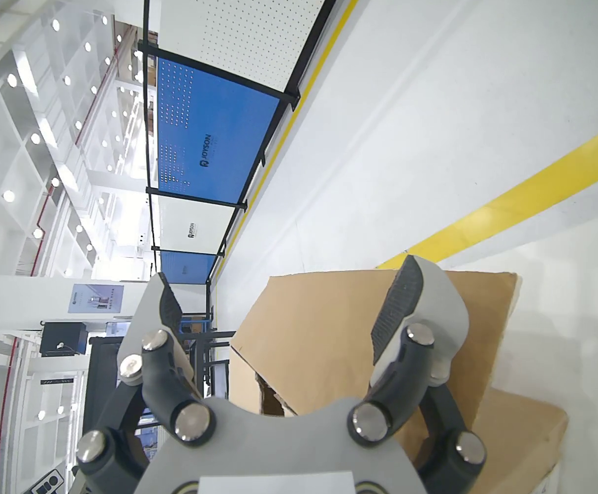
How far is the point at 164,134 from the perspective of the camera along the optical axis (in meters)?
2.013

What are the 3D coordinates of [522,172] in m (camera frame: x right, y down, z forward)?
(0.622, -0.205, 0.629)

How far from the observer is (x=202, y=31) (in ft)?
4.759

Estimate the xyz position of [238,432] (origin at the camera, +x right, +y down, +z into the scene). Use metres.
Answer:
(-0.015, 0.045, 0.056)

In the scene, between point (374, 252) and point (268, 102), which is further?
point (268, 102)

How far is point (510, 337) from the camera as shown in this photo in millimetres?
179

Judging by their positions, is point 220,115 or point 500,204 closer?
point 500,204

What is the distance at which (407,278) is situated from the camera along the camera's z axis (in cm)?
9.3

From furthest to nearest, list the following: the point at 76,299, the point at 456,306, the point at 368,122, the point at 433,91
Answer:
1. the point at 76,299
2. the point at 368,122
3. the point at 433,91
4. the point at 456,306

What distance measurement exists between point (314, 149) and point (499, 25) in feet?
3.688

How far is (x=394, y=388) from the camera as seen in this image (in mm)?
63

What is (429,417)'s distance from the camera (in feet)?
0.245

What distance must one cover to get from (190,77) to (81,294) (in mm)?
3489

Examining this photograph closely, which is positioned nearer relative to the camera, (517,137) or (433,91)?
(517,137)

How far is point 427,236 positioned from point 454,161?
27.3 centimetres

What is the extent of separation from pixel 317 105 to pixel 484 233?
4.736 feet

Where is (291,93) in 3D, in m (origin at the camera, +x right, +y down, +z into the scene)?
(-0.072, -1.303, 1.983)

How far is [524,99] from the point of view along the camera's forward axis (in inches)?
24.54

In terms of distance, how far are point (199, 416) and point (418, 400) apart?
0.188ft

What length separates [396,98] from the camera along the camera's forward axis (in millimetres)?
1044

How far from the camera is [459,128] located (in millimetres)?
793

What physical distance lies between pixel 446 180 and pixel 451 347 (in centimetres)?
92.4

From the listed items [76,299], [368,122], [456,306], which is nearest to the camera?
[456,306]
